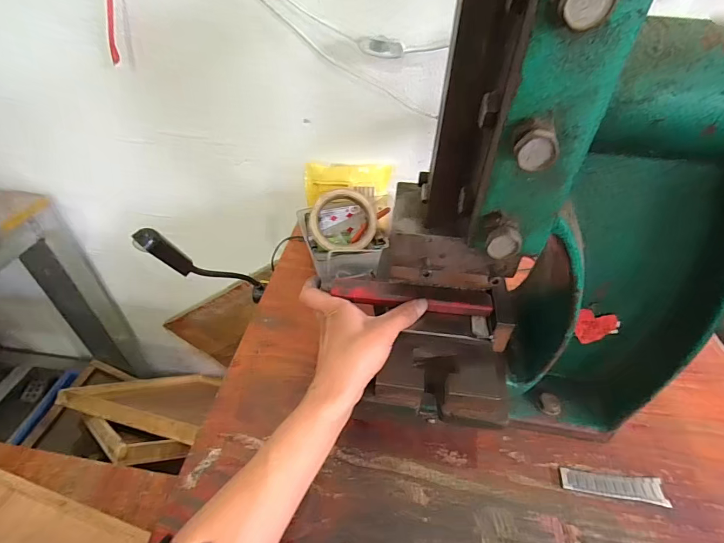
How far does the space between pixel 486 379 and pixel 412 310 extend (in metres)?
0.086

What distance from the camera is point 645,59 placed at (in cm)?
20.1

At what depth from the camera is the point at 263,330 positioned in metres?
0.485

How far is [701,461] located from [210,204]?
820 mm

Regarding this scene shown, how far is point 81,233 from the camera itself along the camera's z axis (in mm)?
828

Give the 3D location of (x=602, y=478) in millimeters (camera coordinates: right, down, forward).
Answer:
(225, 194, 357)

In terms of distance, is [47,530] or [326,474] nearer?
[326,474]

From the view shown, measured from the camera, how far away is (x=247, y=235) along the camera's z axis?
77.1 cm

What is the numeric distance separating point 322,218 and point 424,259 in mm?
312

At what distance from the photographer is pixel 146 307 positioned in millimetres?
1022

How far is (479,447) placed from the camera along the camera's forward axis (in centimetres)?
38.0

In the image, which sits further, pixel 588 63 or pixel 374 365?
pixel 374 365

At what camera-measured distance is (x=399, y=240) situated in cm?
29.8

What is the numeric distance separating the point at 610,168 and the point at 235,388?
0.409 m

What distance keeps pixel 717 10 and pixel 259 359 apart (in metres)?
0.646

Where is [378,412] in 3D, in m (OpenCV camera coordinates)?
(0.018, 0.154, 0.415)

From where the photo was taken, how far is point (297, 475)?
27.5cm

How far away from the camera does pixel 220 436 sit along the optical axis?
0.385 metres

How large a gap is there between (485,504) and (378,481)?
0.319 feet

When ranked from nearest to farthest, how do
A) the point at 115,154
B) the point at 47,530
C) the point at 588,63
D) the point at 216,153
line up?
1. the point at 588,63
2. the point at 47,530
3. the point at 216,153
4. the point at 115,154

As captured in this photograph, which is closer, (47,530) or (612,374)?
(612,374)

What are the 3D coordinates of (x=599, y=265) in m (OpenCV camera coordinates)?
(0.199, -0.005, 0.319)

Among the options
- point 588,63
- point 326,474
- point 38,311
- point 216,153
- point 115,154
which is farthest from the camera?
point 38,311
